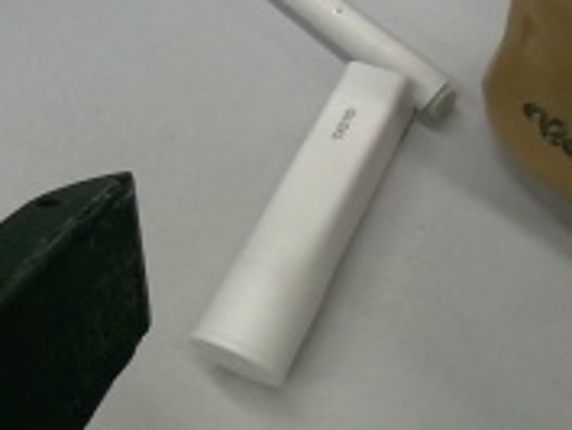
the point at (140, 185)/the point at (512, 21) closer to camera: the point at (512, 21)
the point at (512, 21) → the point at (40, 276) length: 12 cm
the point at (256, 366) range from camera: 17 cm
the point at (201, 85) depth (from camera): 23 cm
